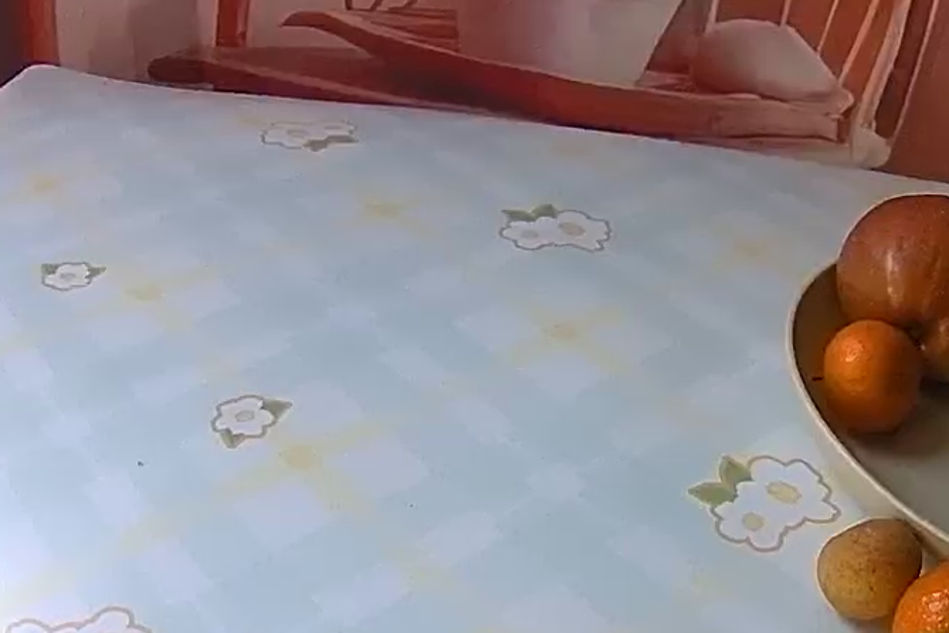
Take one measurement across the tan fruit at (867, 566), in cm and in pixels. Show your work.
True size ≈ 3.0 cm
Edges: (840, 615), (894, 520)
Size in the image = √((894 − 840)² + (615 − 520)²) = 109 px
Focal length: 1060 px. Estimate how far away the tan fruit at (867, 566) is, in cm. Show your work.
Depth = focal length × true size / size in the image = 1060 × 3.0 / 109 = 29.2 cm
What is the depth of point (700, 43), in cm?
59.1
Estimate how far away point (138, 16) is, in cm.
56.4
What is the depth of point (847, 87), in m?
0.616
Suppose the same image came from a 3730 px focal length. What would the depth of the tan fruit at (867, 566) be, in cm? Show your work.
Depth = focal length × true size / size in the image = 3730 × 3.0 / 109 = 102.7 cm
